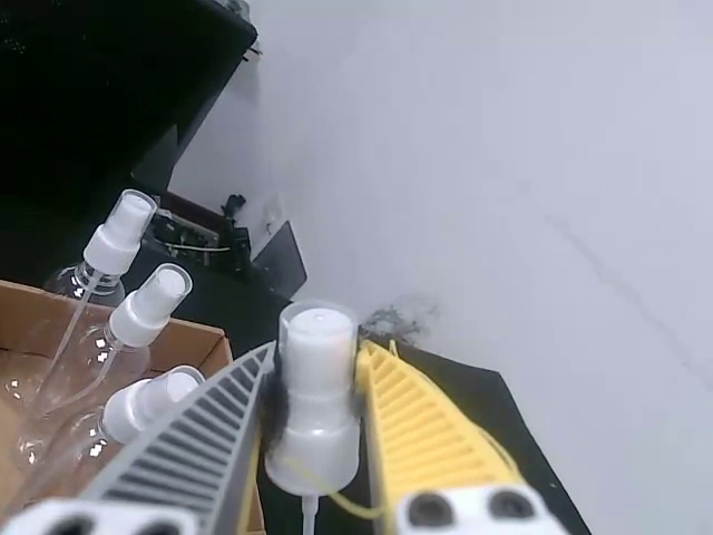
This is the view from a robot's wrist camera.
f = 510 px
In the real scene, the surface at column 110, row 322 and the surface at column 213, row 201 are separated by 61in, point to point.
Between the surface at column 293, row 60 and the surface at column 23, row 26, the greater distance from the camera belongs to the surface at column 293, row 60.
The depth of the surface at column 637, row 377 is 26in.
The camera depth at the surface at column 699, row 45 is 27in.
Measured from the camera, the surface at column 110, row 322 is 10in away.
The distance between the lens and the surface at column 213, row 201 is 69in.
